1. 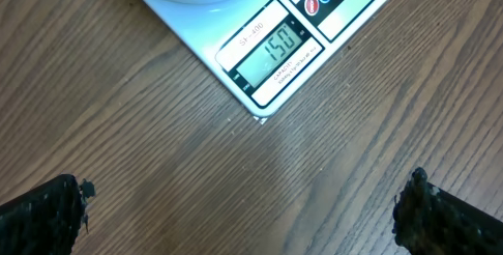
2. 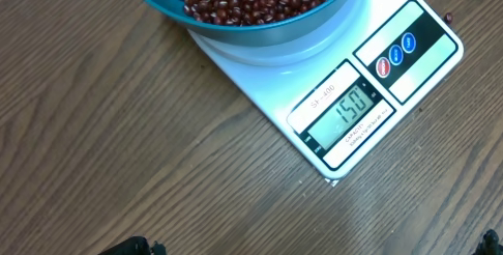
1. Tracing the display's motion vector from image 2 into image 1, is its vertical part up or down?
up
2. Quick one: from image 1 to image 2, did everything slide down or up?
down
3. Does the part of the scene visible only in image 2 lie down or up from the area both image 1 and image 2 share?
up
